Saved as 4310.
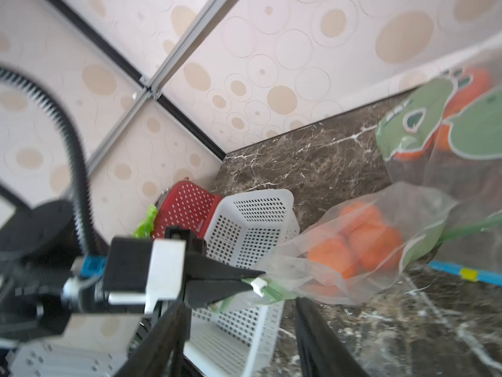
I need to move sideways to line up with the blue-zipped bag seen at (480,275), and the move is 28.3 cm to the right.
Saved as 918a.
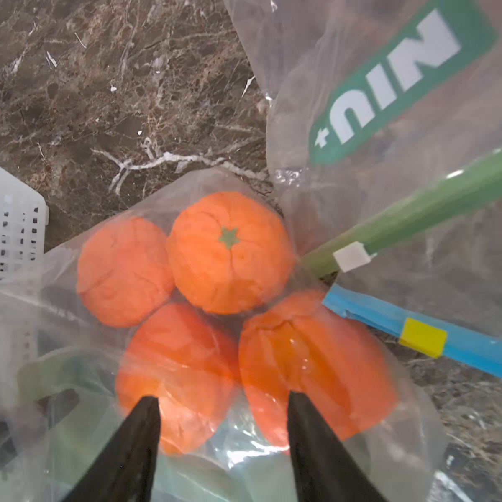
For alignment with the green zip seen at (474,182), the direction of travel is right.
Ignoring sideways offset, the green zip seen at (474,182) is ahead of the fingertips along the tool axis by 2.2 cm.
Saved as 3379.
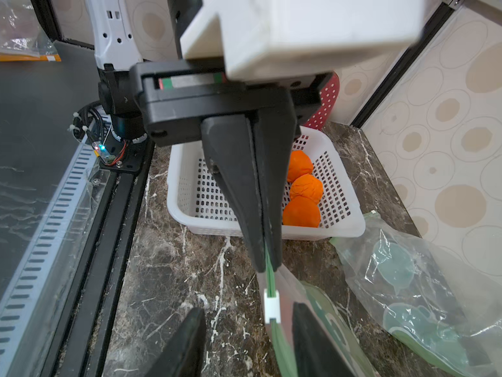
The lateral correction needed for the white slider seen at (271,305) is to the right.
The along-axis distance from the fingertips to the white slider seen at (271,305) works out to 1.2 cm.
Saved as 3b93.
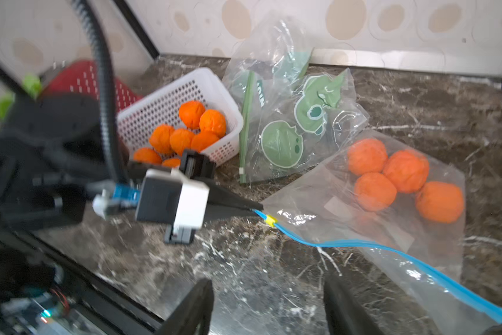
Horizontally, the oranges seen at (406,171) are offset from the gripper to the right.
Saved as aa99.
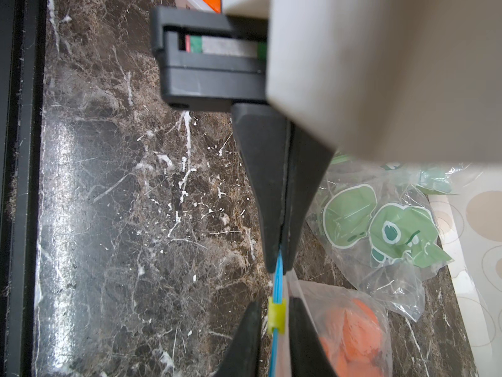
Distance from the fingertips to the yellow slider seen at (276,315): 0.7 cm.
